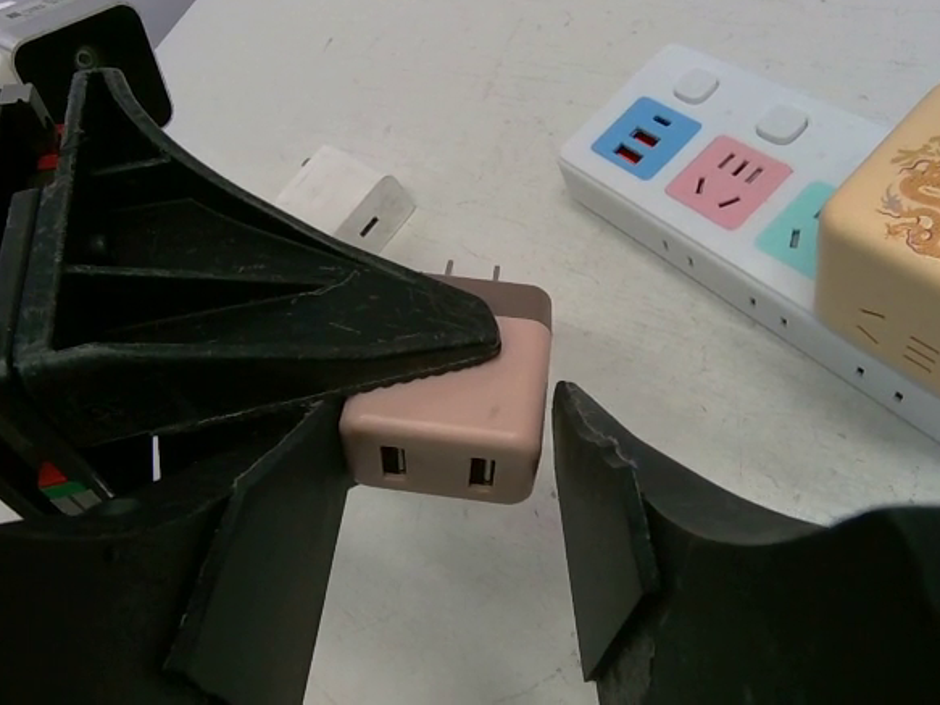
Which of the white power strip at (711, 163) and the plug at (360, 205) is closer to the fingertips?
Answer:
The white power strip
